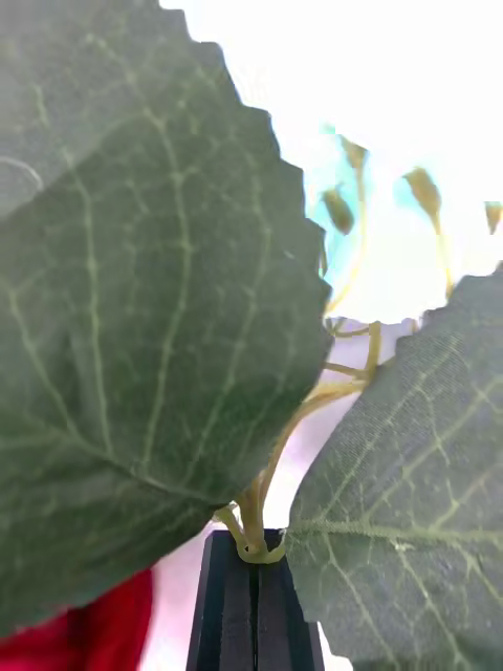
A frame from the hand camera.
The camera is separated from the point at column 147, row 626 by 142 mm.
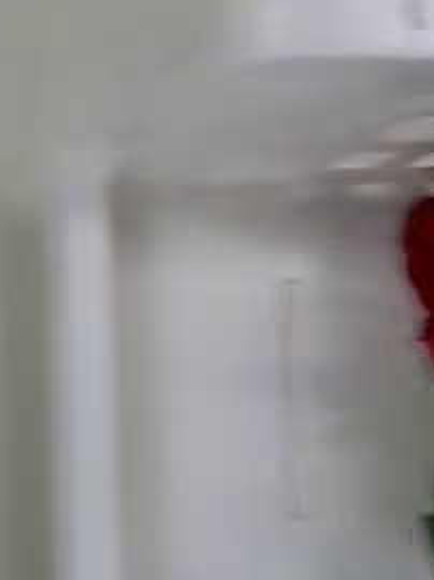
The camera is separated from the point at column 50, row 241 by 263 mm.
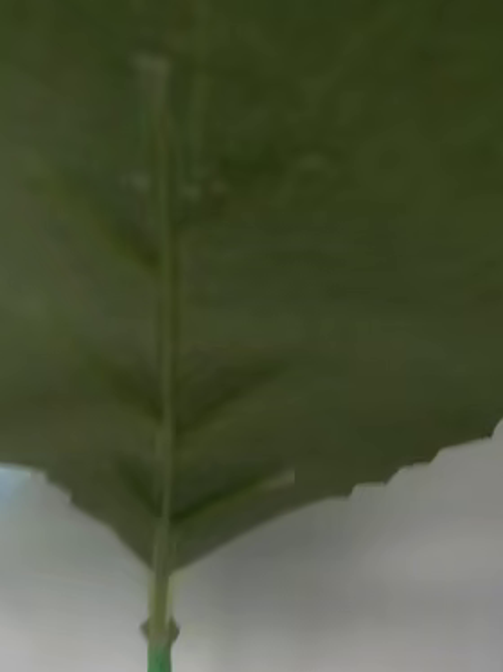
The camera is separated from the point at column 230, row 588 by 153 mm.
